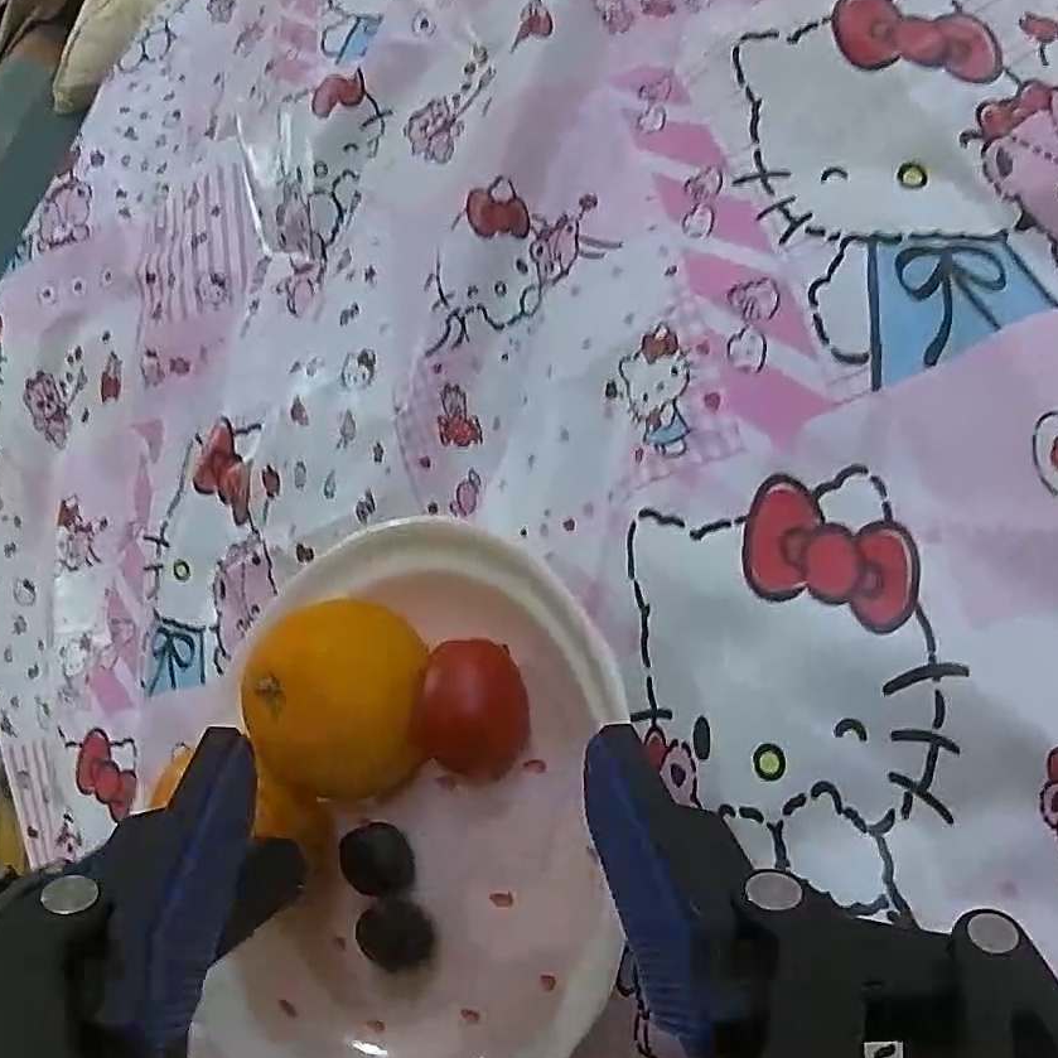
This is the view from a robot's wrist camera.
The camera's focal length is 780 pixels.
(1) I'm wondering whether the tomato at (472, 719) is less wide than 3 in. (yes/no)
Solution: Yes.
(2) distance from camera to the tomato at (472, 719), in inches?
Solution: 8.1 in.
